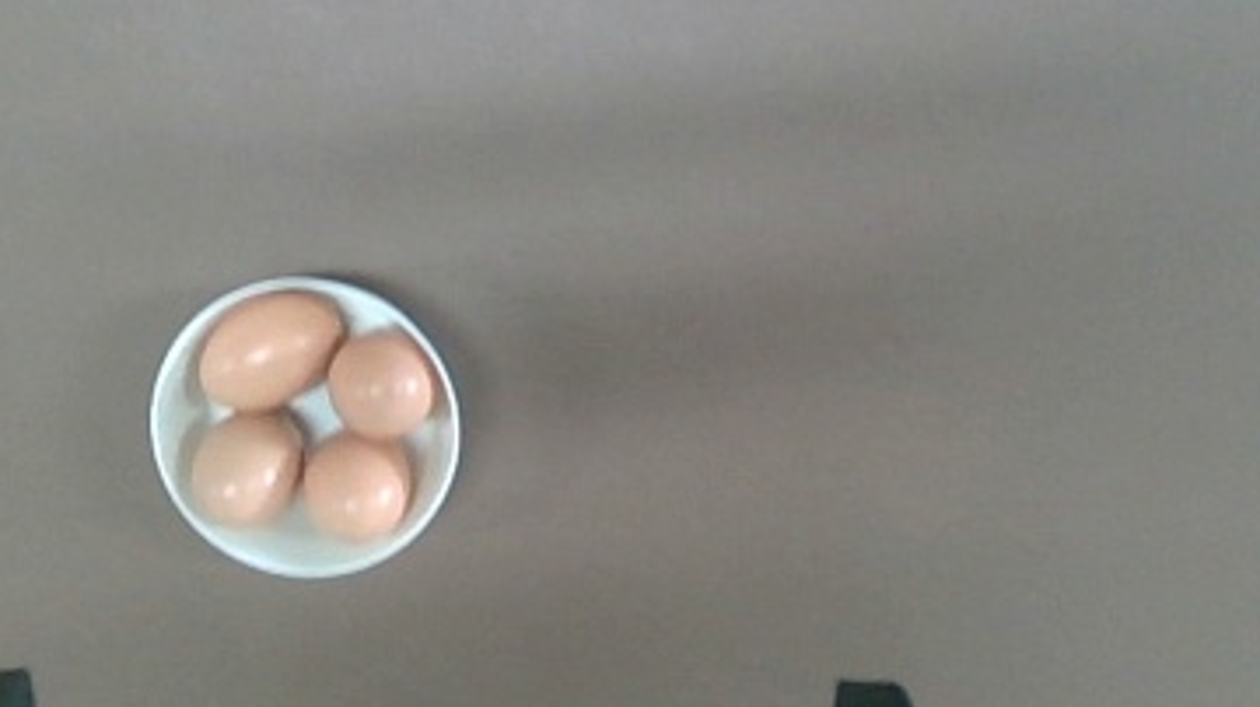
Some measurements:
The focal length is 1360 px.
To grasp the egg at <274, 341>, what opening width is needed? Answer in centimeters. 4.1
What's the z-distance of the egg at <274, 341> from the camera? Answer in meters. 0.521
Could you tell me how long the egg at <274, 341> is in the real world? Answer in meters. 0.059
